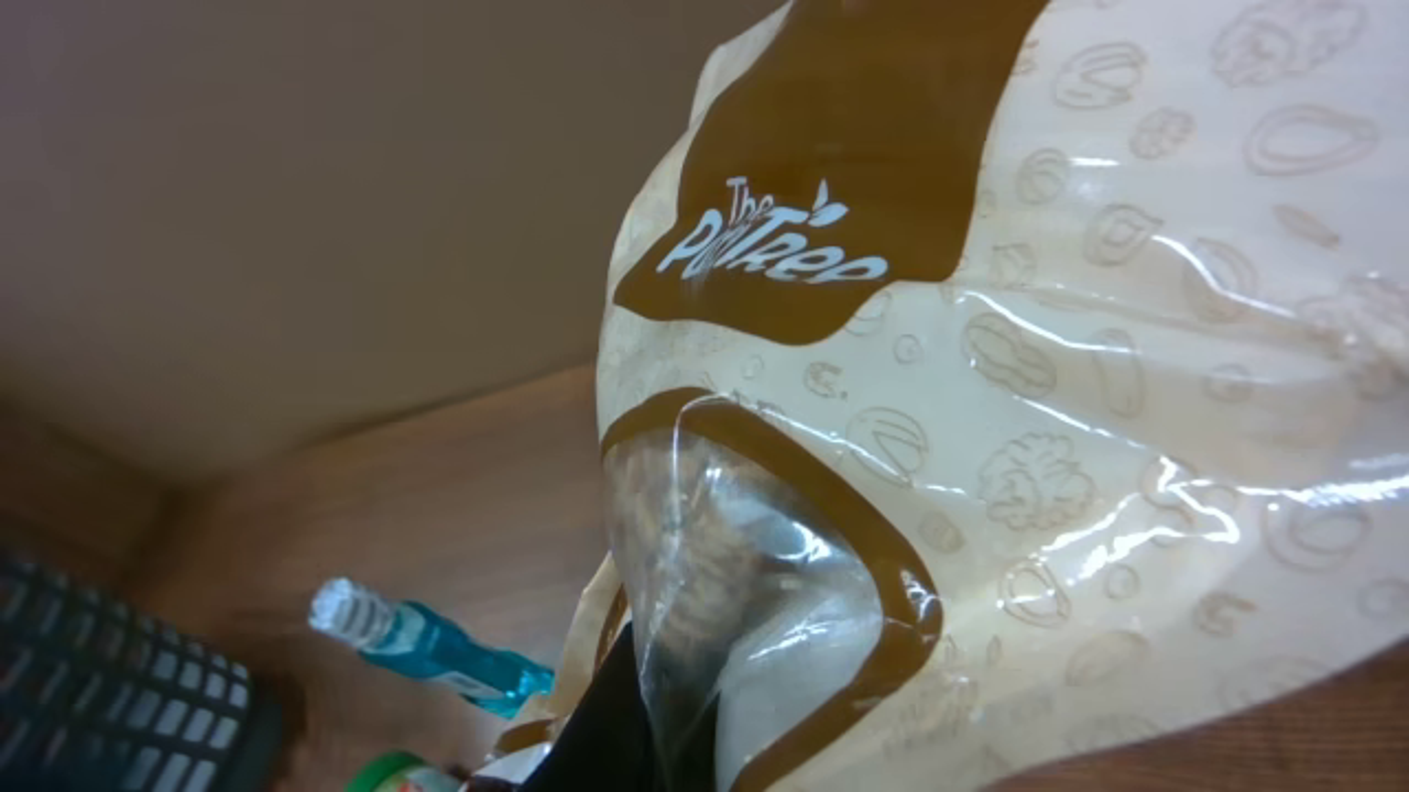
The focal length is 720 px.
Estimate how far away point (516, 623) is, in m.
0.549
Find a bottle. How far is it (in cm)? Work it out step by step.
Position in the image: (403, 636)
Endpoints: (417, 679), (443, 616)
Apparent size = sqrt((443 - 417)**2 + (679 - 616)**2) = 68 px
True size ~ 3.9 cm
Distance from the camera = focal length * true size / apparent size = 720 * 3.9 / 68 = 41.3 cm
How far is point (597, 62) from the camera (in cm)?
47.8
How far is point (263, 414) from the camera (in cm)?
81.9
